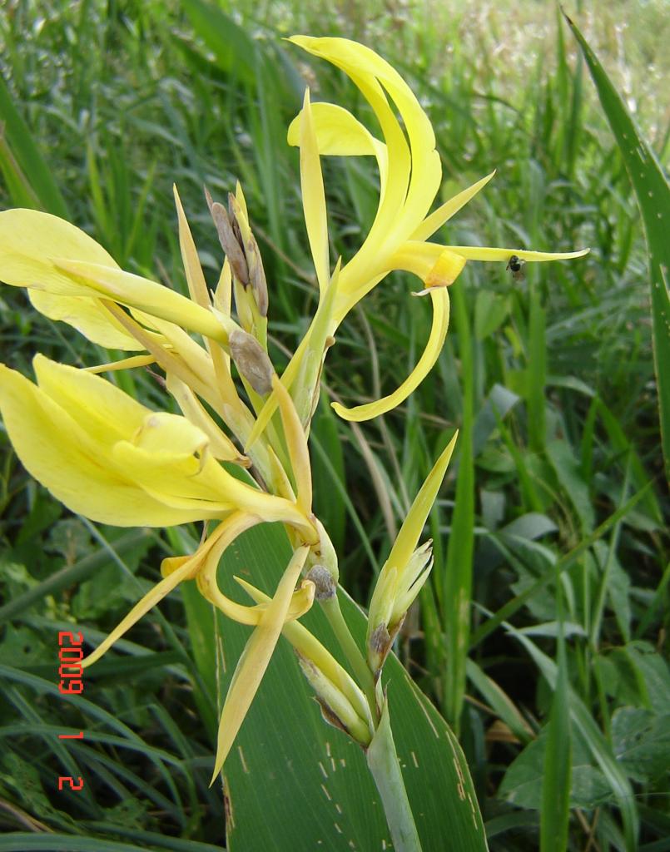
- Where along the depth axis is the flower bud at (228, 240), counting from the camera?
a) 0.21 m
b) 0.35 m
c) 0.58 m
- b
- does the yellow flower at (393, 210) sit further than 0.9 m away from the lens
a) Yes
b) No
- b
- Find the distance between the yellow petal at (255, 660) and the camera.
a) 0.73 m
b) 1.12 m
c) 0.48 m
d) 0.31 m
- d
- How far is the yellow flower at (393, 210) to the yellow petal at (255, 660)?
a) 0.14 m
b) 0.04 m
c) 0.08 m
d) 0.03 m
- a
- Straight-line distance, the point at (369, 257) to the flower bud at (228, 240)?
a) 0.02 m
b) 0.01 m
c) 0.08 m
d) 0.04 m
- d
